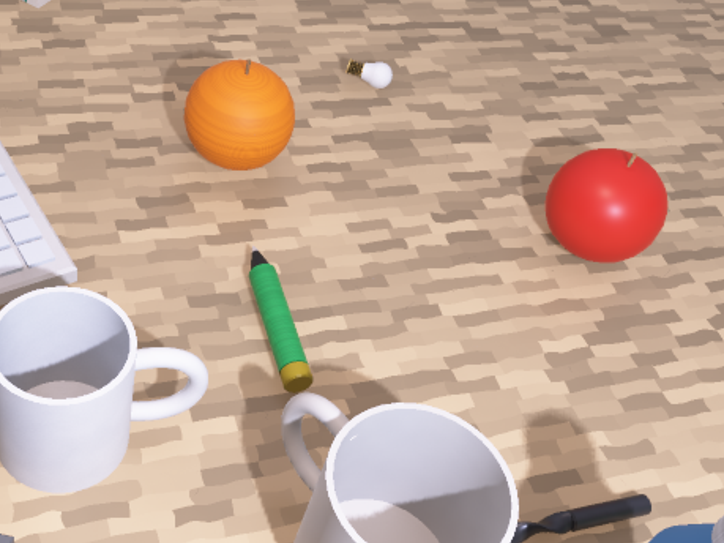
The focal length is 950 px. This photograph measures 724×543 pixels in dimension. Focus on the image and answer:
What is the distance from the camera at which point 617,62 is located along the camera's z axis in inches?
32.65

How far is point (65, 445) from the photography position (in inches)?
16.41

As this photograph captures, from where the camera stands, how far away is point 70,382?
485 millimetres

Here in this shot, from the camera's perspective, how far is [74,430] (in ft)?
1.344

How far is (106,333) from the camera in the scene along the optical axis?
0.450m

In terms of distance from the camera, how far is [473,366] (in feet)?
1.848

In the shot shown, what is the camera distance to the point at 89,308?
1.451 feet

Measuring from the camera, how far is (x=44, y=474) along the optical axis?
433 mm

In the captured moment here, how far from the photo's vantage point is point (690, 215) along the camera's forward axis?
0.708 meters
